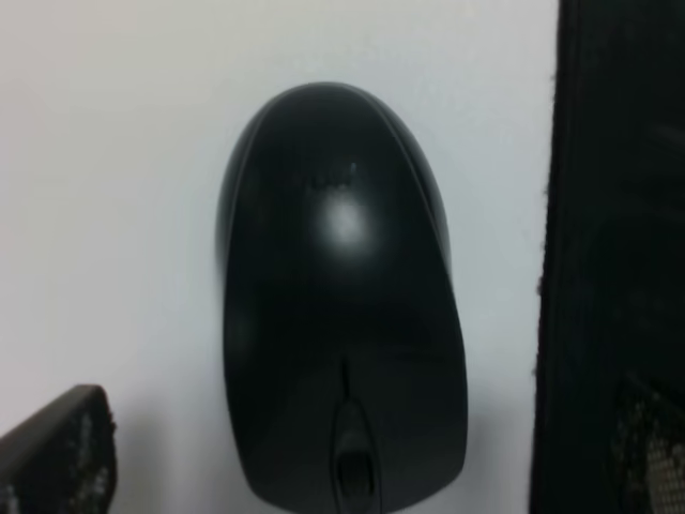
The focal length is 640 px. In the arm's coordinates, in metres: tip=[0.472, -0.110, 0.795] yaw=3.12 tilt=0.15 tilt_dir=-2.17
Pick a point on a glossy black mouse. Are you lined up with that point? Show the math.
Glossy black mouse: pixel (346, 369)
Where the gripper would land: (352, 371)
Error right in the image ≈ -0.001 m
Error up in the image ≈ 0.000 m
Image right, in the arm's axes = (cos(yaw), sin(yaw)) = (cos(3.12), sin(3.12)) = (-1.000, 0.022)
Image up, in the arm's axes = (-sin(yaw), cos(yaw)) = (-0.022, -1.000)
Move = error right × image right + error up × image up = -0.001 × (-1.000, 0.022) + 0.000 × (-0.022, -1.000) = (0.001, 0.000) m
New position = tip + move = (0.472, -0.110) + (0.001, 0.000) = (0.473, -0.110) m
Length of the move = √(0.001² + 0.000²) = 0.001 m
Lined up (within 0.02 m)? 0.001 < 0.02, so yes
